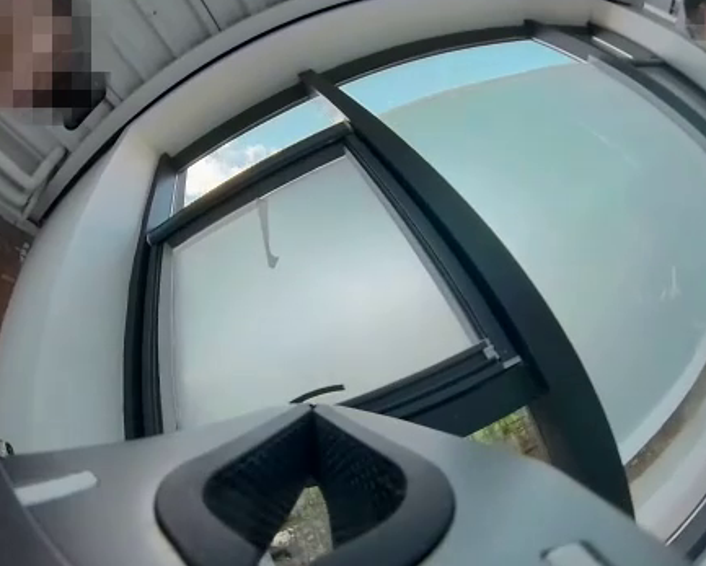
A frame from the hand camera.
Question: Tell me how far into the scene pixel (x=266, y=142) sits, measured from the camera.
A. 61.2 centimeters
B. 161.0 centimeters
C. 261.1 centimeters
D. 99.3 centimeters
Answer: D. 99.3 centimeters

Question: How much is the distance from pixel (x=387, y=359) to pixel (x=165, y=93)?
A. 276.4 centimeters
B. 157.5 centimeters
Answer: B. 157.5 centimeters

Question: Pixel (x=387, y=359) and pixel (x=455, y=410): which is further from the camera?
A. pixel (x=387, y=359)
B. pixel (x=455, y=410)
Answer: A. pixel (x=387, y=359)

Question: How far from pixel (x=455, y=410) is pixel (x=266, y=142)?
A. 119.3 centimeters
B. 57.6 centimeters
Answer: A. 119.3 centimeters

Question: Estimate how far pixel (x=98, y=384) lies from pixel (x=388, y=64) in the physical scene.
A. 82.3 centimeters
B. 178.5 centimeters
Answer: B. 178.5 centimeters

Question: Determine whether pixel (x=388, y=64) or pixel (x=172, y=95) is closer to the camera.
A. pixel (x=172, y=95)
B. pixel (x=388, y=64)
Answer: A. pixel (x=172, y=95)

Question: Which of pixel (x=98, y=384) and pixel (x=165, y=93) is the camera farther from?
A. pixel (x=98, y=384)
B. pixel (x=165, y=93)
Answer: B. pixel (x=165, y=93)

